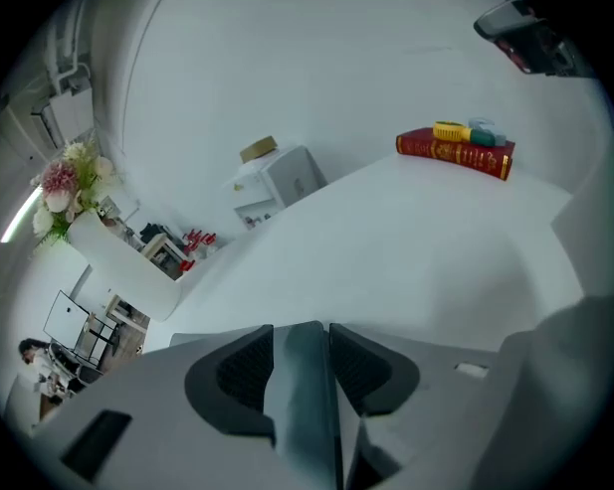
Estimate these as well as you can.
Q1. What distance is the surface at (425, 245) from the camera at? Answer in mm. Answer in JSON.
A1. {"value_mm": 153}

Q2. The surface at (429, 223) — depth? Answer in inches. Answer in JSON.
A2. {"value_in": 6.7}

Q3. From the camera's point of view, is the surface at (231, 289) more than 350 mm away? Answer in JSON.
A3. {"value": false}

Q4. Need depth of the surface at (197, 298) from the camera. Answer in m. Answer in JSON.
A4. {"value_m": 0.232}

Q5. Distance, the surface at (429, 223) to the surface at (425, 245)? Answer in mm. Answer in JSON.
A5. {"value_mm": 42}

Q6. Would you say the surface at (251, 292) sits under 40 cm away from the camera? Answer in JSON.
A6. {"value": true}

